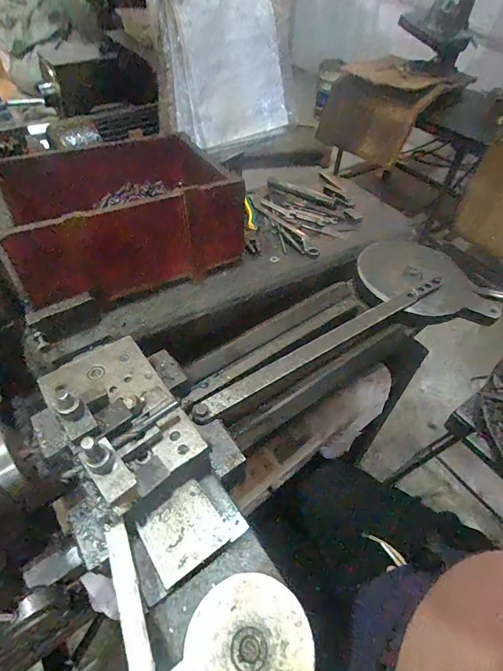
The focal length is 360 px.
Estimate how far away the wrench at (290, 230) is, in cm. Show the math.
Edges: (256, 203), (317, 257)
True size across the view ≈ 17.0 cm
Size in the image = sqrt((317 - 256)^2 + (257 - 203)^2) = 81 px
Depth = focal length * true size / size in the image = 360 * 17.0 / 81 = 75.6 cm
